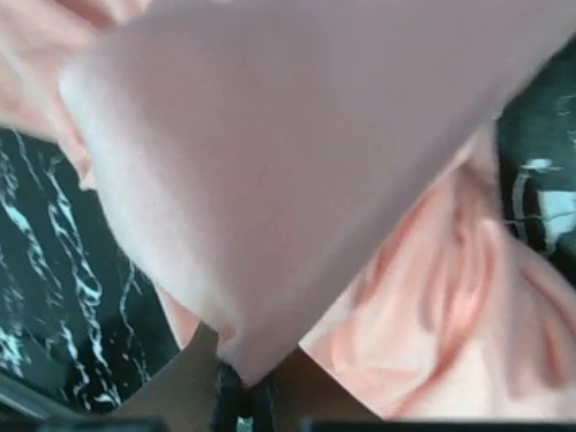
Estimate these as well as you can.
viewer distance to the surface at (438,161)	14cm
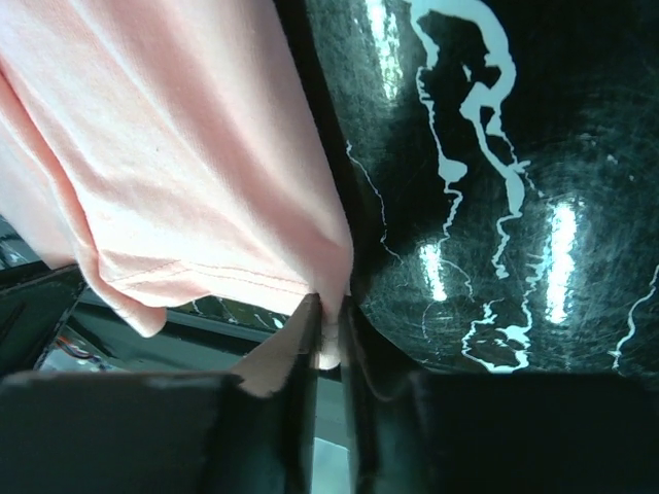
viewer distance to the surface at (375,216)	12cm
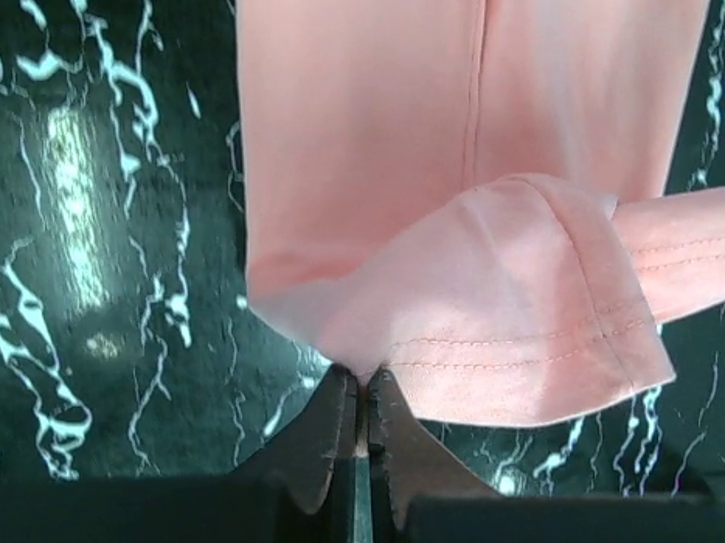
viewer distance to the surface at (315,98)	28cm
